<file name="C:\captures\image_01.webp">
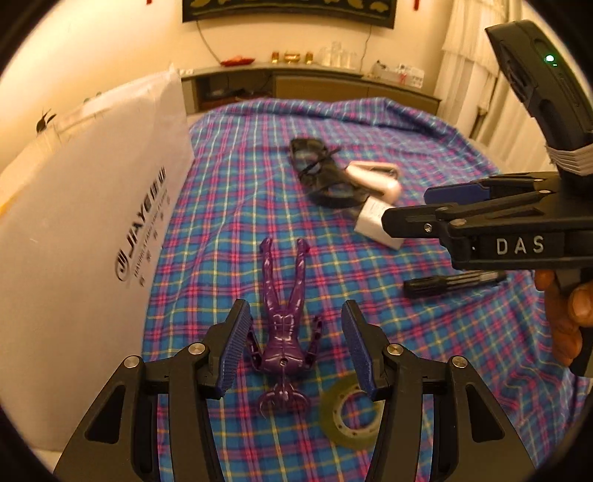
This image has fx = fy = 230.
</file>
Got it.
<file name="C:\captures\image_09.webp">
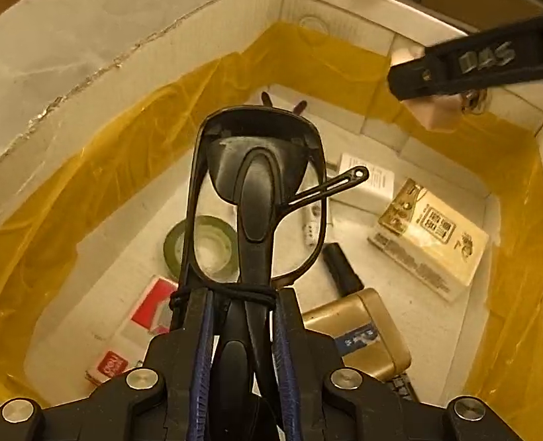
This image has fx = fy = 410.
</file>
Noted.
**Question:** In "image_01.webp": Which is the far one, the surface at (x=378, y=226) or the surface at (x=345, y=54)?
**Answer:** the surface at (x=345, y=54)

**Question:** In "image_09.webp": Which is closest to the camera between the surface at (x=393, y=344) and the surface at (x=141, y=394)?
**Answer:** the surface at (x=141, y=394)

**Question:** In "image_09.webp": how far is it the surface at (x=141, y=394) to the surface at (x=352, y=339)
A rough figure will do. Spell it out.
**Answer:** thirteen centimetres

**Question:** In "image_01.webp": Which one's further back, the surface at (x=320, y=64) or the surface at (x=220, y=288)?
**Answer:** the surface at (x=320, y=64)

